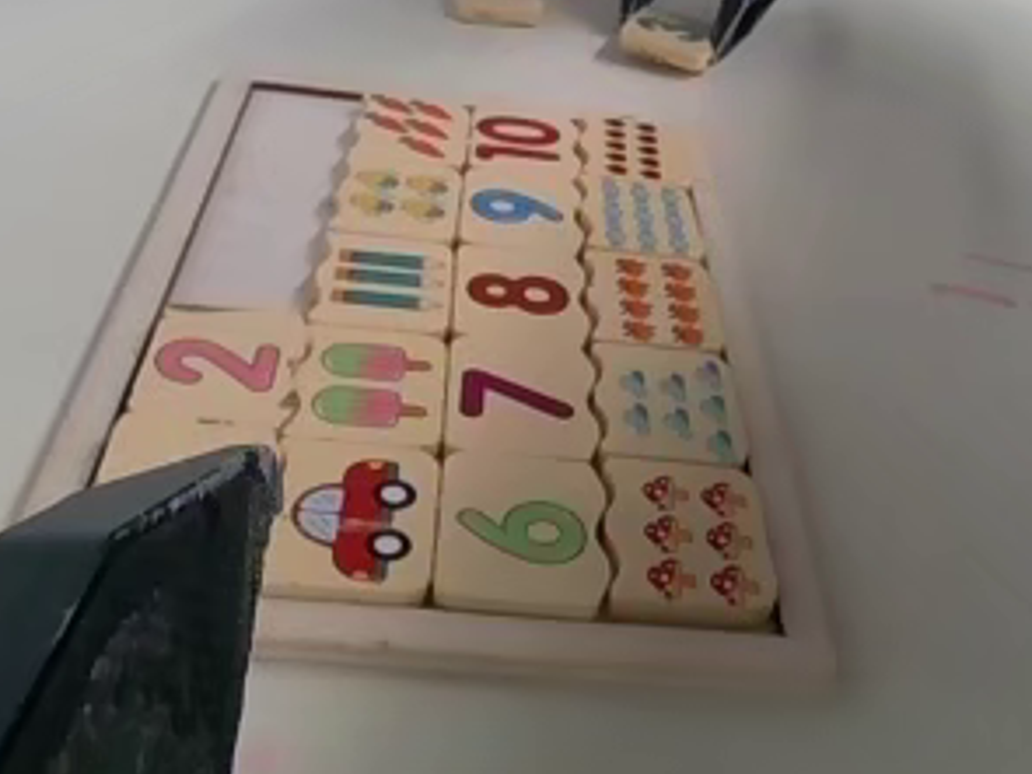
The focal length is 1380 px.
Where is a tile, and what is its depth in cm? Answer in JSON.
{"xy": [522, 516], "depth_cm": 22.9}
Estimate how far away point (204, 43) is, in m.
0.366
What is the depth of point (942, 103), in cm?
42.7
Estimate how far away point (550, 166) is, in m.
0.338
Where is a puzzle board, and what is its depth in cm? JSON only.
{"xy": [477, 316], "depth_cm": 27.6}
